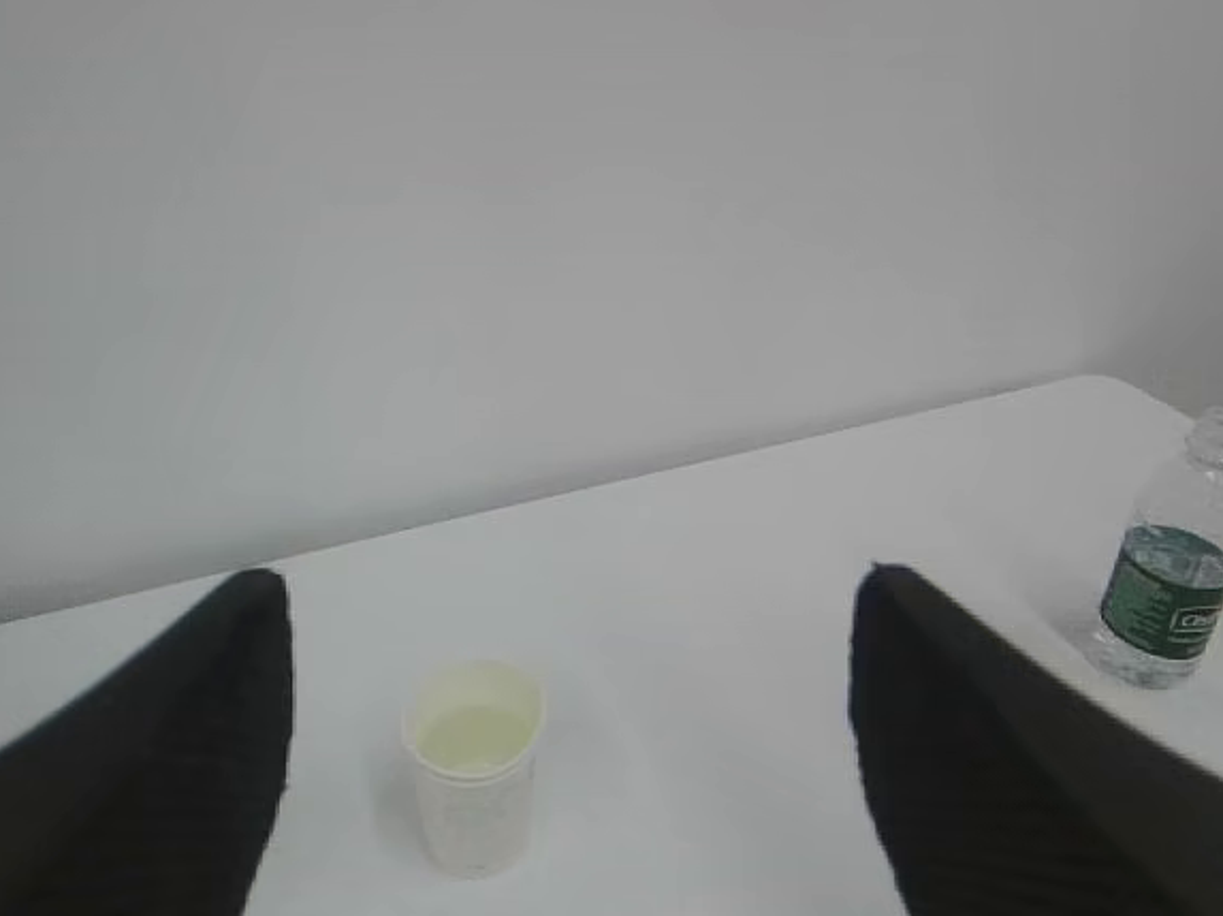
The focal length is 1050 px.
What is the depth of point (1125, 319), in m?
0.946
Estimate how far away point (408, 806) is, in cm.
55.3
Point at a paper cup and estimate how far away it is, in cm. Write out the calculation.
Pixel: (474, 724)
Edges: (415, 769), (532, 769)
Size in pixels = 532 − 415 = 117 px
Actual size ≈ 5.4 cm
Distance = focal length × actual size / size in pixels = 1050 × 5.4 / 117 = 48.5 cm
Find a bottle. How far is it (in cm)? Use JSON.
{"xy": [1172, 573], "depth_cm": 58.8}
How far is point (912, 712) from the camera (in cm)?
9.8
